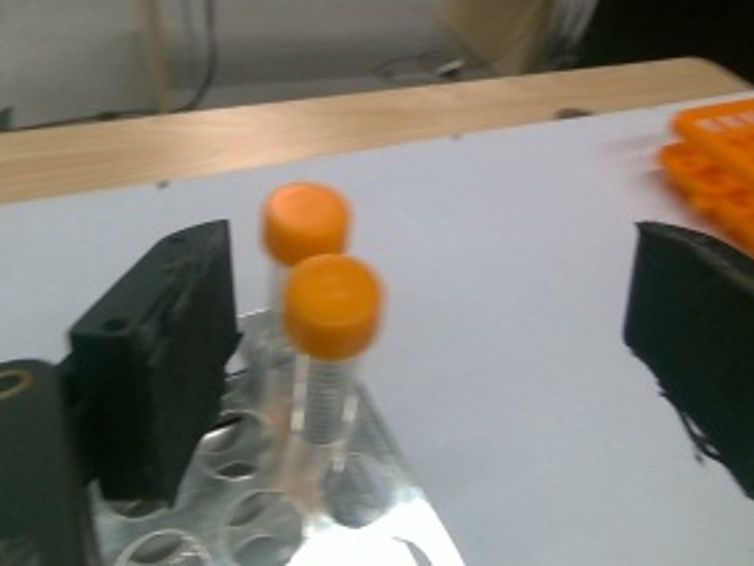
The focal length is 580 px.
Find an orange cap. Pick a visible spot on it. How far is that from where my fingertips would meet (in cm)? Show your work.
Where the fingertips would meet: at (423, 259), depth ~ 11.2 cm
Orange cap: at (332, 310), depth ~ 11.4 cm
Forward = object depth - fingertip depth = 11.4 - 11.2 = 0.2 cm
Right of the fingertips ~ -1.8 cm
Down from the fingertips ~ 1.0 cm
Total distance = sqrt(forward**2 + right**2 + down**2) = sqrt(0.2**2 + (-1.8)**2 + 1.0**2) = 2.1 cm
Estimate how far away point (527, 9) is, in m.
1.780
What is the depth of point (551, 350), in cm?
28.0
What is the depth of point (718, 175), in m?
0.376
